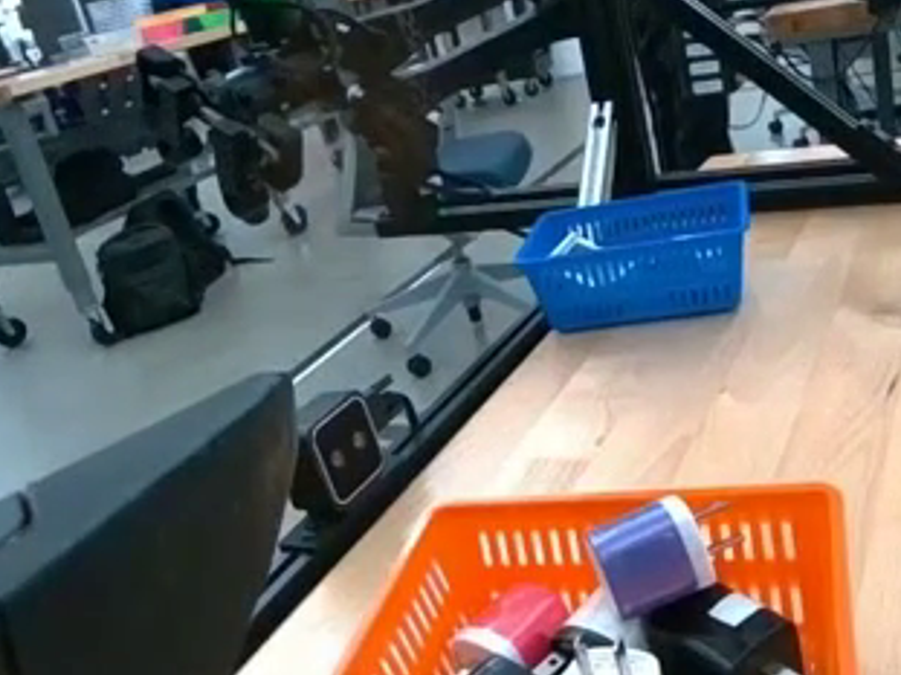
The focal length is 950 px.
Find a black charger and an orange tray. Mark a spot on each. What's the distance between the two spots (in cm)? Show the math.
Black charger: at (725, 644), depth ≈ 28.6 cm
Orange tray: at (493, 546), depth ≈ 34.6 cm
Difference in the image plane ≈ 7.5 cm
Depth difference = 34.6 − 28.6 = 6.0 cm
Straight-line distance = √(difference in the image plane² + depth difference²) = √(7.5² + 6.0²) = 9.6 cm
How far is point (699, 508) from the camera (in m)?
0.325
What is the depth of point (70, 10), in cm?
519.5
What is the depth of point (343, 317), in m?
3.199
